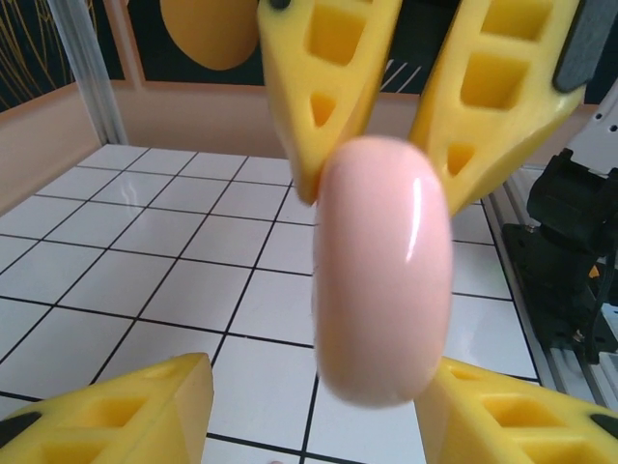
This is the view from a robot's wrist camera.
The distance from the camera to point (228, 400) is 33.2 centimeters.
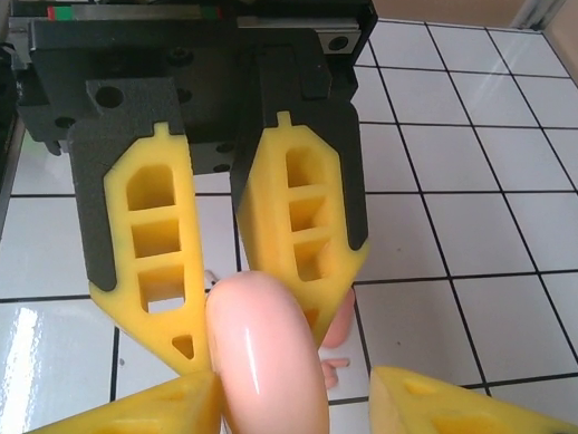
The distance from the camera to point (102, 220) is 9.7 centimeters.
